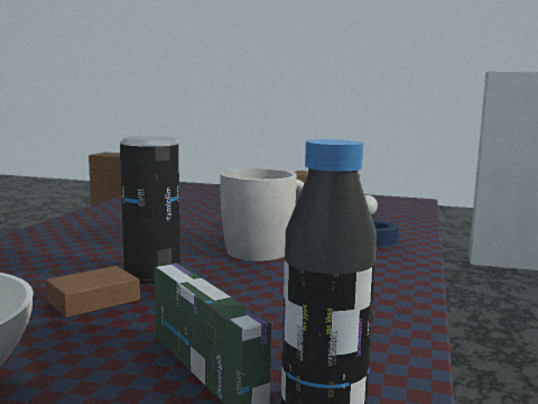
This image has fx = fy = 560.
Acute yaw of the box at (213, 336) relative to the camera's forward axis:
33 degrees
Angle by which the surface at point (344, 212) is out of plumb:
20 degrees
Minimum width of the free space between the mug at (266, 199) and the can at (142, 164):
6.4 cm
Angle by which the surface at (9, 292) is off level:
76 degrees
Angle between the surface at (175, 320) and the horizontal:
90 degrees
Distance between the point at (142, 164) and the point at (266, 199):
13.8 cm
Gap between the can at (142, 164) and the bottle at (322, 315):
23.1 cm
